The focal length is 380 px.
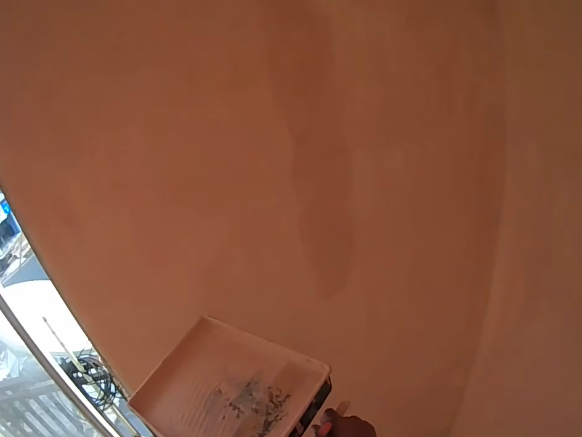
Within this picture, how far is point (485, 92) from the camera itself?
0.918 metres

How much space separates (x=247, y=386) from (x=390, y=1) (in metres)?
0.921

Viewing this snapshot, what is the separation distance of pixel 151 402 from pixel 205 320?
0.220 meters

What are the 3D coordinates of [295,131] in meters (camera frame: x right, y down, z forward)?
(0.014, -0.194, 0.838)

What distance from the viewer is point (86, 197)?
72.8cm

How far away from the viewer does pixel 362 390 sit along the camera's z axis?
55.40 inches

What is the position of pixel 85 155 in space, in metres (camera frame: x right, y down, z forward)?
(-0.410, -0.139, 0.684)

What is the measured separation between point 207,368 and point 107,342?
38.8cm

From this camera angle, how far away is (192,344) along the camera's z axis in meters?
0.764

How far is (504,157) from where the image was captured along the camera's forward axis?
3.254 feet

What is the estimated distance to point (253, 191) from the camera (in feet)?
2.845

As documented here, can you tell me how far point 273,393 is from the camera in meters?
0.672

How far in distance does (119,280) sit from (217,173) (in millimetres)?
358

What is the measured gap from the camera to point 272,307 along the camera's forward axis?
41.61 inches

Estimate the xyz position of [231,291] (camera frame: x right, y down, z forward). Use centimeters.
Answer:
(-15.6, 19.2, 98.0)

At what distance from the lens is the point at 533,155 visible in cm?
91.5

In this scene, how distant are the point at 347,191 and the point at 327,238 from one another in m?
0.135
